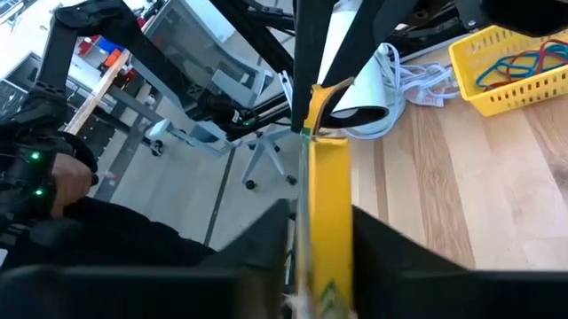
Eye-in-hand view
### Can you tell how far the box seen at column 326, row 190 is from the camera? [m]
0.080 m

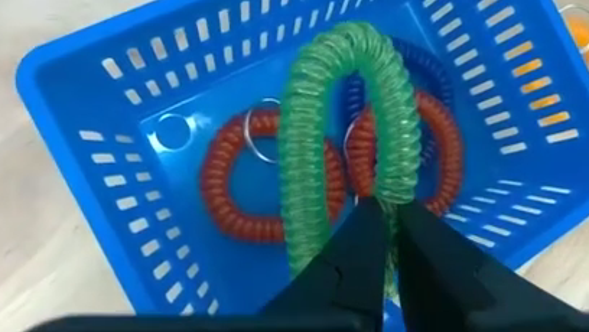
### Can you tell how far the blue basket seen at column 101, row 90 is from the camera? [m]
0.142 m

